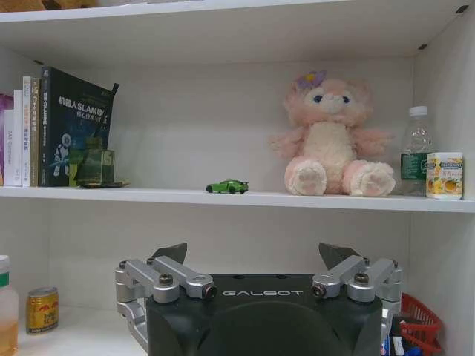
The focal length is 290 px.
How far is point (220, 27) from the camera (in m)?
0.56
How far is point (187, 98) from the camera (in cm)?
75.9
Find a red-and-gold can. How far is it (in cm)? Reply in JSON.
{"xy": [41, 309], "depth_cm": 67.0}
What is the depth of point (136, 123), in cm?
78.3
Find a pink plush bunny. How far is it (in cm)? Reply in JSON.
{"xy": [329, 136], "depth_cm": 58.2}
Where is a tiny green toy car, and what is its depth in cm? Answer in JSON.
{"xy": [226, 187], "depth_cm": 52.0}
